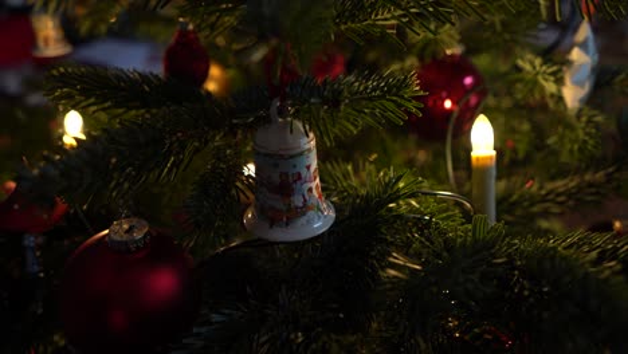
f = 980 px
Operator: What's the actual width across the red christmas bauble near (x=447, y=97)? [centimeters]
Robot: 4.9 cm
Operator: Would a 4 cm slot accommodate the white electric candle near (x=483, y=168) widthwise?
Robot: Yep
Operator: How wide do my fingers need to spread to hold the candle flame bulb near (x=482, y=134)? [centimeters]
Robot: 1.4 cm
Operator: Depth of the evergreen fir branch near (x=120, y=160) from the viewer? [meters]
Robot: 0.544 m
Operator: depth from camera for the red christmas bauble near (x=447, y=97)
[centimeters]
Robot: 77.0 cm
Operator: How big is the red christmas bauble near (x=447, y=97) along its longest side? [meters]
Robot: 0.069 m
